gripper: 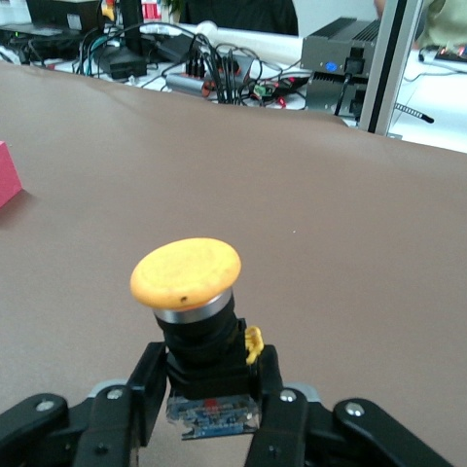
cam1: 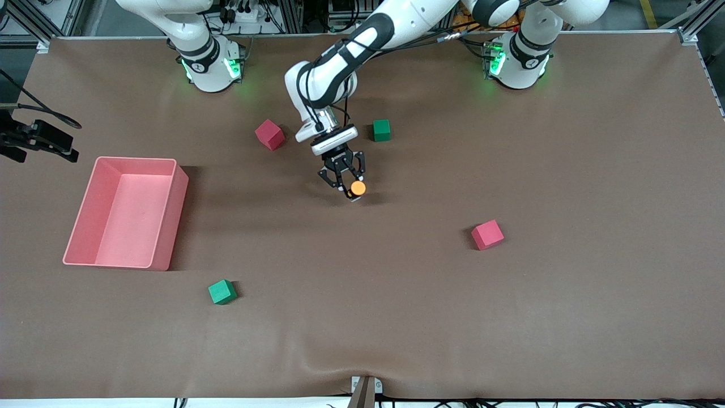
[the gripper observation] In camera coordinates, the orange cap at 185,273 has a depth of 5.0 inches.
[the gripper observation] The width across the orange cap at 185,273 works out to 1.5 inches.
